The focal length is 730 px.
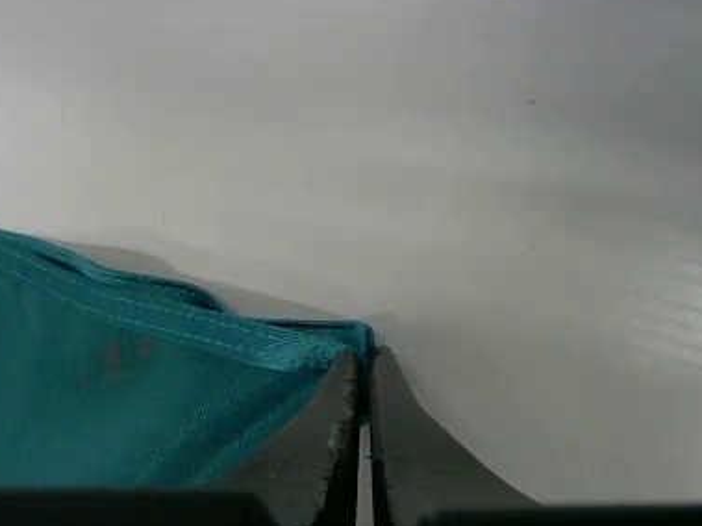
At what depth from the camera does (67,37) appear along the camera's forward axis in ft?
0.708

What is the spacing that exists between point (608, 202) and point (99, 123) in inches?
5.45

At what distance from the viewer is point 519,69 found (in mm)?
154

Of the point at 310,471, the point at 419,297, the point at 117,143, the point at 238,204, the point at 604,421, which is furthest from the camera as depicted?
the point at 117,143

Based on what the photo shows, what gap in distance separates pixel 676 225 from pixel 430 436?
6.9 centimetres

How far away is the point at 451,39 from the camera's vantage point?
0.533ft

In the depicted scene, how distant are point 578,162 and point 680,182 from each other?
0.020 metres

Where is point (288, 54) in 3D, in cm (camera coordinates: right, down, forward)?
(-1.5, -5.2, 18.1)

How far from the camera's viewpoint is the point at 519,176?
0.492ft

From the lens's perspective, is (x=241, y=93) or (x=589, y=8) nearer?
(x=589, y=8)

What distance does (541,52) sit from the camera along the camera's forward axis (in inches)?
6.02

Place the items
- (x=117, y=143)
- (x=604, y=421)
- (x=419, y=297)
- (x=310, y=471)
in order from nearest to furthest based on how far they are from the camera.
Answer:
(x=310, y=471)
(x=604, y=421)
(x=419, y=297)
(x=117, y=143)

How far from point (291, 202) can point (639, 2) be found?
86 mm

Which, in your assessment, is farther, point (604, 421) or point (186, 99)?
point (186, 99)

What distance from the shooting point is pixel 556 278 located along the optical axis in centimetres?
14.3

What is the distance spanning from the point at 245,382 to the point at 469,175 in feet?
0.223

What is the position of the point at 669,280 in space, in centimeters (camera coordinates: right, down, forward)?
(5.9, 0.3, 13.4)

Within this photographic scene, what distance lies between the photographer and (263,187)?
0.176m

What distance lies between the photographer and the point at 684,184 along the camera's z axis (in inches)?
5.35

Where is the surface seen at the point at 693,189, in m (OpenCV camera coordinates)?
(0.065, -0.014, 0.135)

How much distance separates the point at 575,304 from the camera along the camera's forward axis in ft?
0.460

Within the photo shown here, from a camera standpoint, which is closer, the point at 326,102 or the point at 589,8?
the point at 589,8
